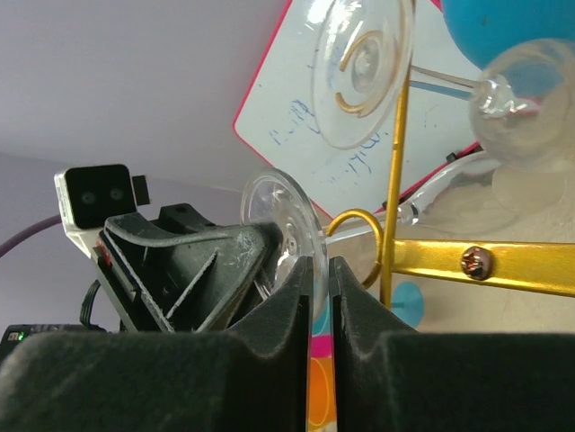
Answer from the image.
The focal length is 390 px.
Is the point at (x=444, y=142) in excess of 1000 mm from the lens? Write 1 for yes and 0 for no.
0
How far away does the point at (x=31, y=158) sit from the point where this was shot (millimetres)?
910
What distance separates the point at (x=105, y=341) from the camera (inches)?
1.4
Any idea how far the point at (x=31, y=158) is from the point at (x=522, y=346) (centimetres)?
106.1
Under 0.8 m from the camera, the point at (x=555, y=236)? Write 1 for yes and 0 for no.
1
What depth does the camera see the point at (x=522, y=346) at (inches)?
1.2
